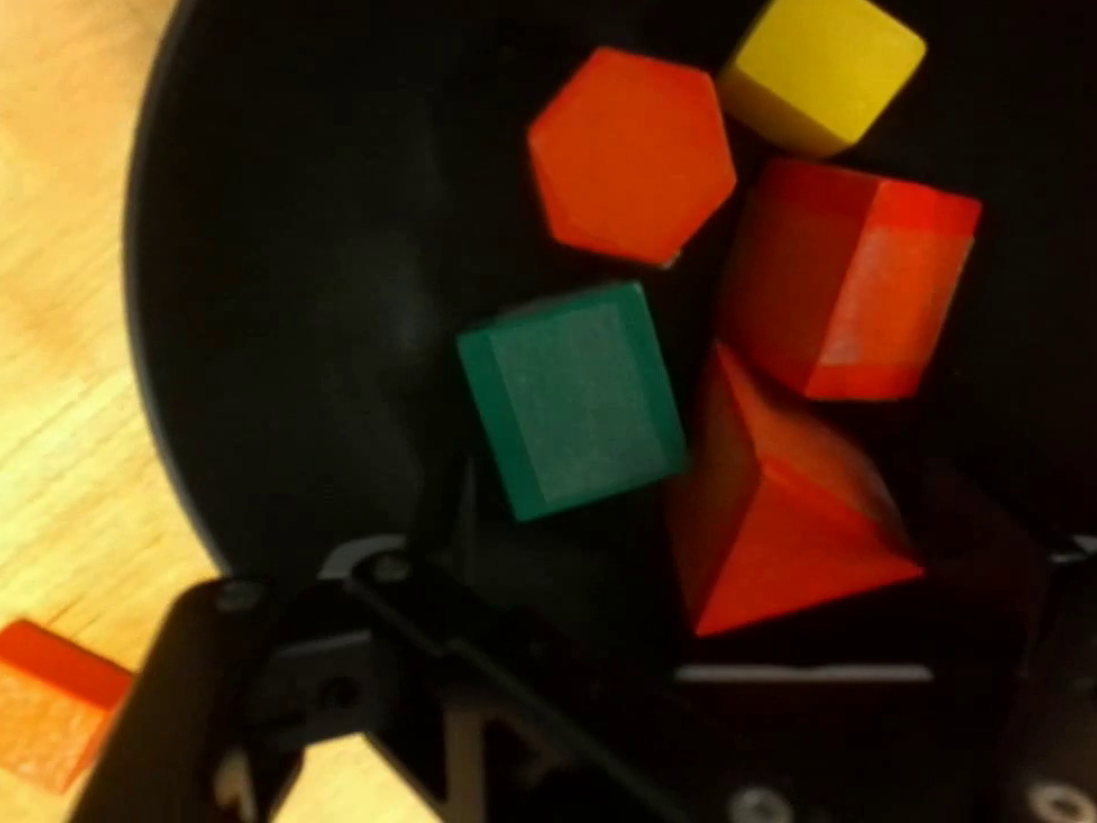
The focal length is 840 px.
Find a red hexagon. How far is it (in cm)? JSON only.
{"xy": [633, 156], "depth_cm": 14.9}
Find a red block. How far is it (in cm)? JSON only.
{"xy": [857, 287], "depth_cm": 14.6}
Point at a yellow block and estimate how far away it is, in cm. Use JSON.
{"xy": [829, 69], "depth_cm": 15.0}
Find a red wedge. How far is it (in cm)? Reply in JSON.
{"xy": [793, 550], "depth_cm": 14.7}
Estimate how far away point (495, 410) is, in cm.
15.9
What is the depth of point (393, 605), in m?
0.106
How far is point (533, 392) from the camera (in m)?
0.159
